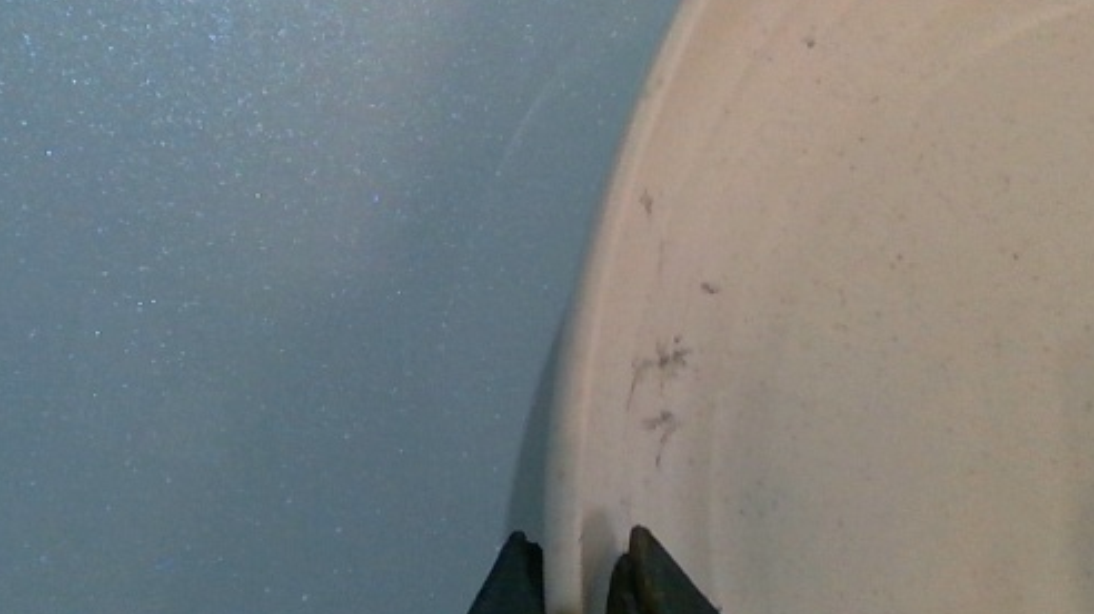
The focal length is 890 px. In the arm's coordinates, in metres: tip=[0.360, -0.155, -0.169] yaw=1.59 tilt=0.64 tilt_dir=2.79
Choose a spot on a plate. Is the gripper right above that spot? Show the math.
Plate: pixel (886, 337)
Going straight down, the gripper lands at: (570, 559)
Gap right in the picture ≈ 0.044 m
Gap up in the picture ≈ 0.027 m
Picture right, in the arm's axes = (cos(yaw), sin(yaw)) = (cos(1.59), sin(1.59)) = (-0.019, 1.000)
Picture up, in the arm's axes = (-sin(yaw), cos(yaw)) = (-1.000, -0.019)
Move = gap right · picture right + gap up · picture up = 0.044 · (-0.019, 1.000) + 0.027 · (-1.000, -0.019) = (-0.028, 0.043) m
Target = tip + move = (0.360, -0.155) + (-0.028, 0.043) = (0.332, -0.112) m
Length of the move = √((-0.028)² + 0.043²) = 0.051 m
Lined up (within 0.02 m)? 0.051 ≥ 0.02, so no
